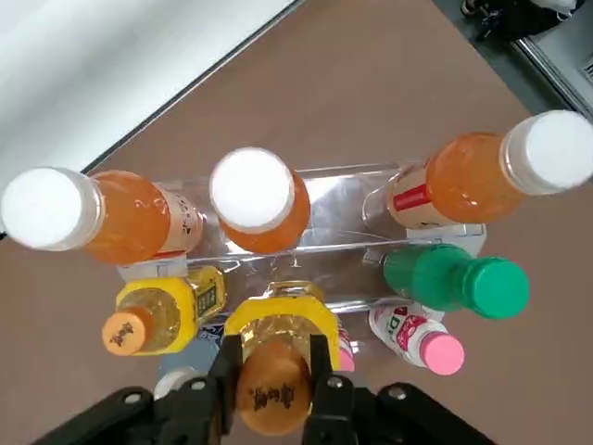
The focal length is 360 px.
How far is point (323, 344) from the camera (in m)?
0.138
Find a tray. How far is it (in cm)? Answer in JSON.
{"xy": [343, 209], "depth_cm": 36.0}
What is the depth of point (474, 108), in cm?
56.0
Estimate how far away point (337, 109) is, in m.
0.554
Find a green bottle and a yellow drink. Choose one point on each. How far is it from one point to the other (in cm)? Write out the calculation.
Green bottle: pixel (454, 278), depth ≈ 28.2 cm
Yellow drink: pixel (278, 323), depth ≈ 17.1 cm
Gap across the image ≈ 13.3 cm
Depth gap = 28.2 − 17.1 = 11.1 cm
Distance = √(gap across the image² + depth gap²) = √(13.3² + 11.1²) = 17.3 cm
